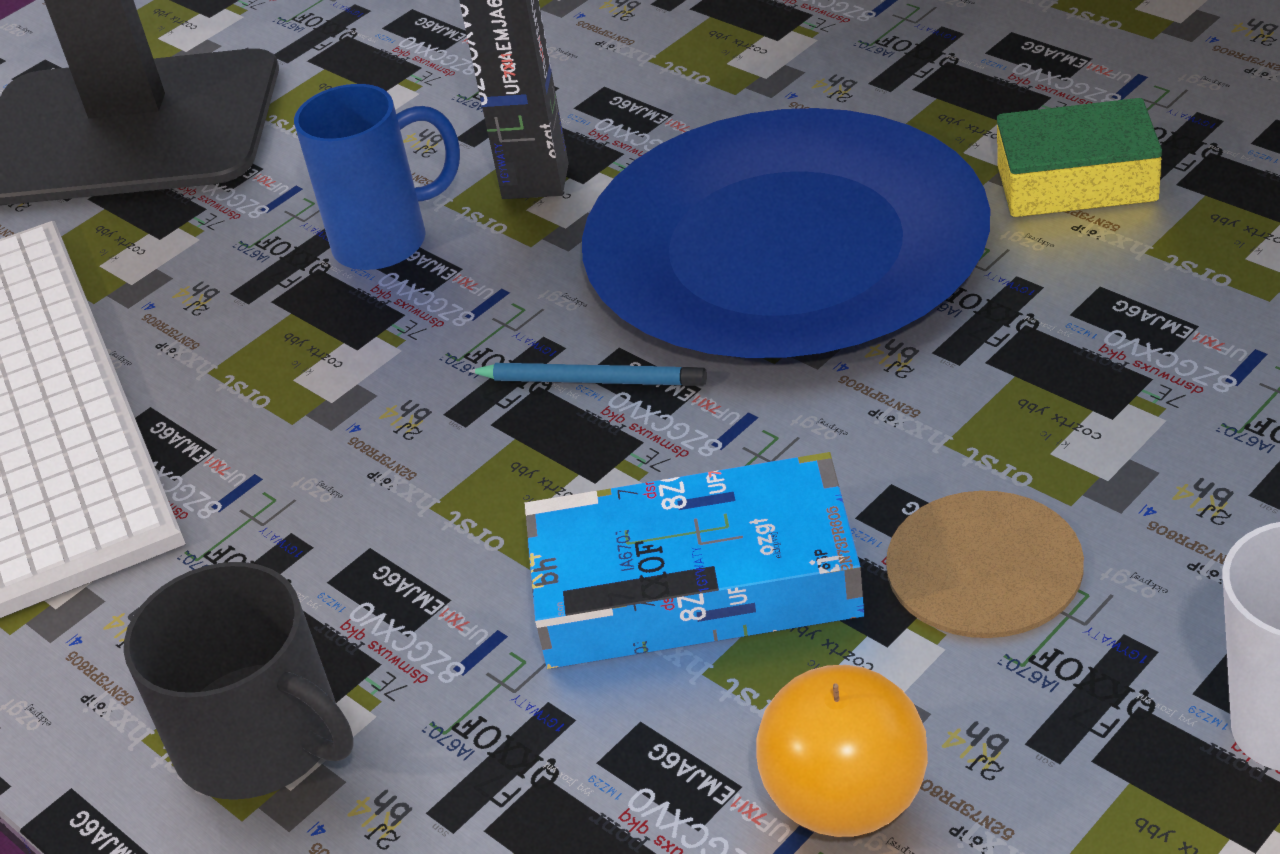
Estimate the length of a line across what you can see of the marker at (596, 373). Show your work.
Actual span: about 14.9 cm
Endpoints: (469, 370), (706, 376)
Apparent span = sqrt((706 - 469)^2 + (376 - 370)^2) = 237 px
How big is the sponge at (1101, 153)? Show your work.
Actual span: about 10.1 cm
Endpoints: (998, 166), (1160, 147)
Apparent span = sqrt((1160 - 998)^2 + (166 - 147)^2) = 163 px
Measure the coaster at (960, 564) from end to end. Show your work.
Actual span: about 10.4 cm
Endpoints: (886, 564), (1083, 564)
Apparent span = 1083 - 886 = 197 px
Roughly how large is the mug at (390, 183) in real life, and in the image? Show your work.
Actual span: about 11.6 cm
Endpoints: (362, 84), (411, 254)
Apparent span = sqrt((411 - 362)^2 + (254 - 84)^2) = 177 px
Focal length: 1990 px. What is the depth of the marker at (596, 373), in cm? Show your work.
Depth = focal length * actual span / apparent span = 1990 * 14.9 / 237 = 125.1 cm
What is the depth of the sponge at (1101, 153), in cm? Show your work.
Depth = focal length * actual span / apparent span = 1990 * 10.1 / 163 = 123.3 cm
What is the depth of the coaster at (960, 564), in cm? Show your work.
Depth = focal length * actual span / apparent span = 1990 * 10.4 / 197 = 105.1 cm
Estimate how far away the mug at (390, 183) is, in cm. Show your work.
Depth = focal length * actual span / apparent span = 1990 * 11.6 / 177 = 130.4 cm
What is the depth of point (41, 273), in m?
1.352
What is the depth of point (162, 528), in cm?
115.3
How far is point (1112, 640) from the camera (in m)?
1.021
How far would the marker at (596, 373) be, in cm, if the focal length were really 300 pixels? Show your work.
Depth = focal length * actual span / apparent span = 300 * 14.9 / 237 = 18.9 cm
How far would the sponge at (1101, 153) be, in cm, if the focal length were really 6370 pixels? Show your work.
Depth = focal length * actual span / apparent span = 6370 * 10.1 / 163 = 394.7 cm
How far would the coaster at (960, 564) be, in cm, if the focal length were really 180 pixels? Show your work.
Depth = focal length * actual span / apparent span = 180 * 10.4 / 197 = 9.5 cm
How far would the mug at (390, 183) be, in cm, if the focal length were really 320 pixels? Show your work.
Depth = focal length * actual span / apparent span = 320 * 11.6 / 177 = 21.0 cm
